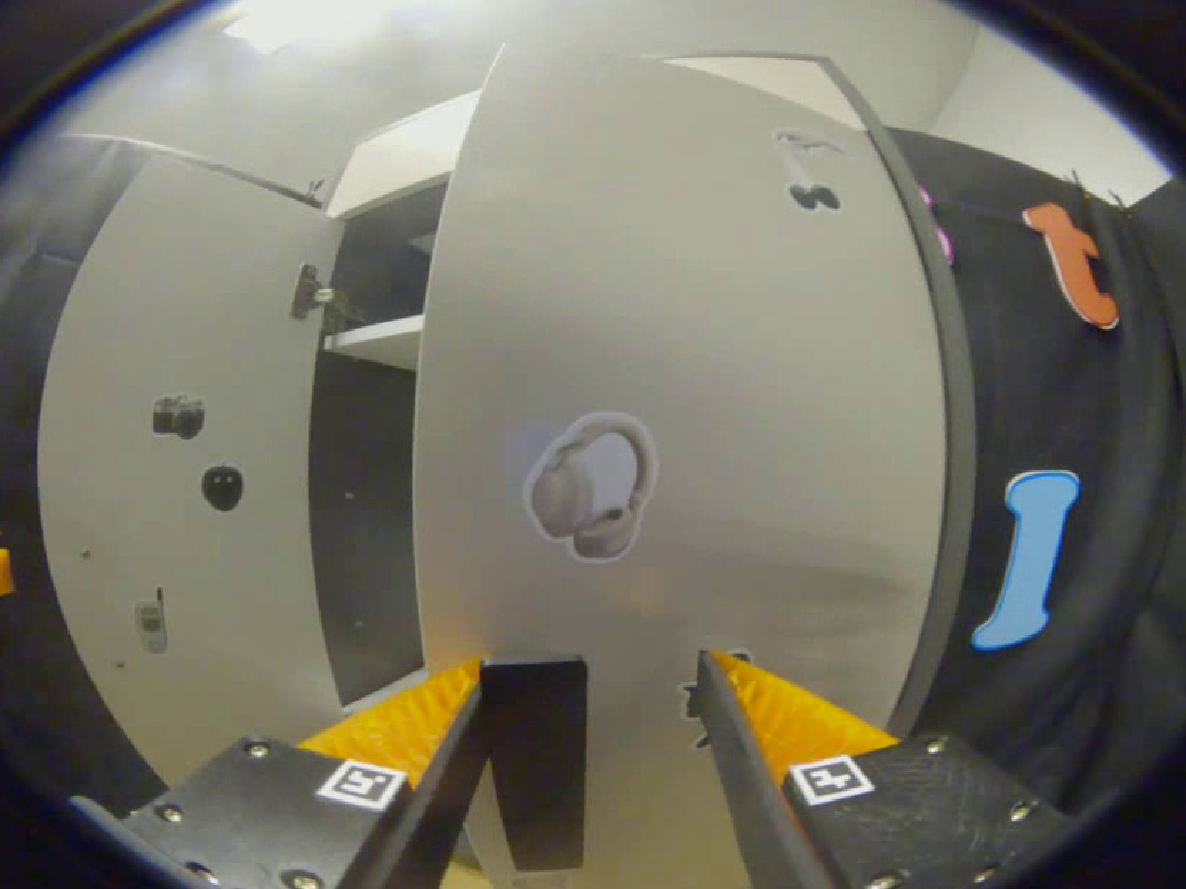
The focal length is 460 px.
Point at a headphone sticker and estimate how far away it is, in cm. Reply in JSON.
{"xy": [579, 512], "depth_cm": 15.1}
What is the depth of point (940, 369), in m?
0.194
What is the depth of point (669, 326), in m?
0.156
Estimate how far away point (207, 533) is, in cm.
24.7
